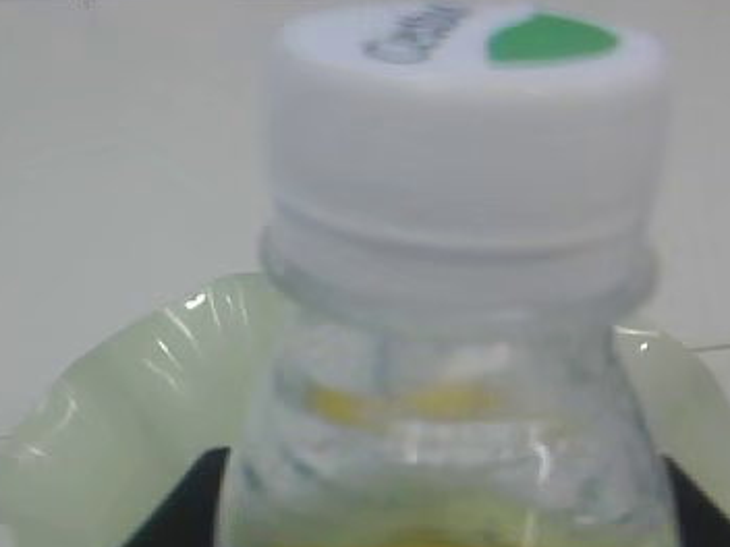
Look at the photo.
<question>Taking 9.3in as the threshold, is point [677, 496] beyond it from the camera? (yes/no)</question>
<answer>No.</answer>
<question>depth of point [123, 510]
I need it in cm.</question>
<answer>It's roughly 31.4cm from the lens.</answer>
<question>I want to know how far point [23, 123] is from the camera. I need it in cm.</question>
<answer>The camera is 67.0cm from point [23, 123].</answer>
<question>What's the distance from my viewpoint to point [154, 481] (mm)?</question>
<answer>It's about 332mm away.</answer>
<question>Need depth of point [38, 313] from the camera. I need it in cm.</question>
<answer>The depth is 46.8cm.</answer>
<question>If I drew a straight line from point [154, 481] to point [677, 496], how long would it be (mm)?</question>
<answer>My estimate is 252mm.</answer>
